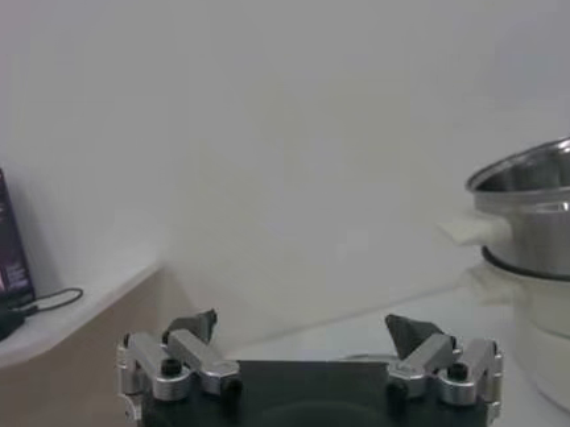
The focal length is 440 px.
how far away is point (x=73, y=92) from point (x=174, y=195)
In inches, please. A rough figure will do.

I get 10 in.

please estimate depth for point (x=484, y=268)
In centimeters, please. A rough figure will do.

44 cm.

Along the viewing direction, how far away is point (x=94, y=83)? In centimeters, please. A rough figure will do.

78 cm or so.

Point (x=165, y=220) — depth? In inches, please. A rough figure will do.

That's 32 in.

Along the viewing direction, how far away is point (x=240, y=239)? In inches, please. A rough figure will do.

Around 31 in.

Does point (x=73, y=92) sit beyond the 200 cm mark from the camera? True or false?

False.

